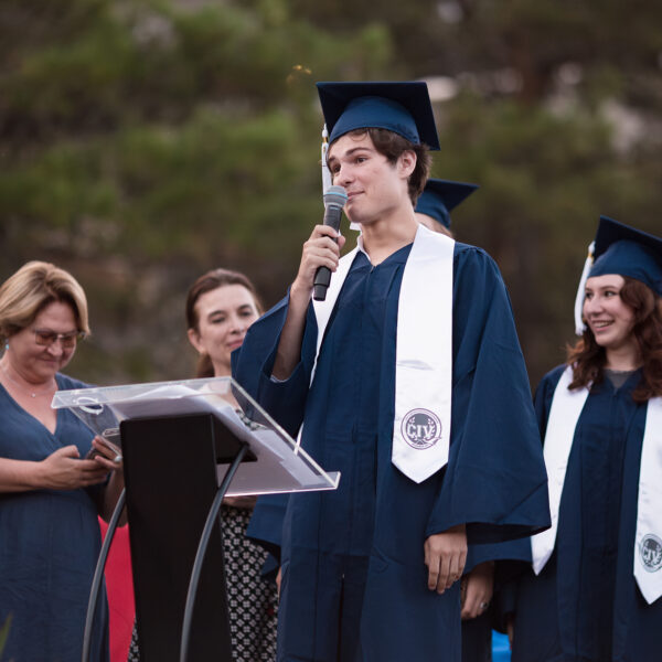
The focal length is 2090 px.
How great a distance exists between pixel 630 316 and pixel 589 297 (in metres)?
0.36

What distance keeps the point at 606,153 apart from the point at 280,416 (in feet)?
65.1

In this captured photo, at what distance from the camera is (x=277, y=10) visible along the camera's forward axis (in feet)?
70.3

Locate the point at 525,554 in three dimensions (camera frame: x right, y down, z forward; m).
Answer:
(0.62, 0.72, 6.69)

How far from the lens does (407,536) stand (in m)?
5.25

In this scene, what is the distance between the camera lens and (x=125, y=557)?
8.23 m

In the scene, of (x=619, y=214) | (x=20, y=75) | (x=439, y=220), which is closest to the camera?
(x=439, y=220)

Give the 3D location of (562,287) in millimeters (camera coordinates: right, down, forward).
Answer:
(2873, -542, 25969)

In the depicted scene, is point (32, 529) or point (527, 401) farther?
point (32, 529)

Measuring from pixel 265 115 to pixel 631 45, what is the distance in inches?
270

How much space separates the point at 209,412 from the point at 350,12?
72.5 feet

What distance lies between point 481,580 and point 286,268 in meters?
16.8

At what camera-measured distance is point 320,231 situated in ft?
17.5

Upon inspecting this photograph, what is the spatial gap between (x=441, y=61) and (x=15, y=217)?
9.16 m

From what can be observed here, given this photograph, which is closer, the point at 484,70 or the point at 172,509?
the point at 172,509

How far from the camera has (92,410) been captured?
15.8ft

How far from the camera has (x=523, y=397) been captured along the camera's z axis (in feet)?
17.9

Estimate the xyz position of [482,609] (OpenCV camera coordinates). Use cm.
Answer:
(49, 90, 675)

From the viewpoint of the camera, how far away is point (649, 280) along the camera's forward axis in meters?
8.45

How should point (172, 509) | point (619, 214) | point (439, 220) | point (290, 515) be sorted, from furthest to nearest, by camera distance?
point (619, 214) → point (439, 220) → point (290, 515) → point (172, 509)

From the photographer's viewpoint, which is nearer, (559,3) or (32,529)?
(32,529)

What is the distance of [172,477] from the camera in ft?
15.4

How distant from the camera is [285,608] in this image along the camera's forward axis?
547cm
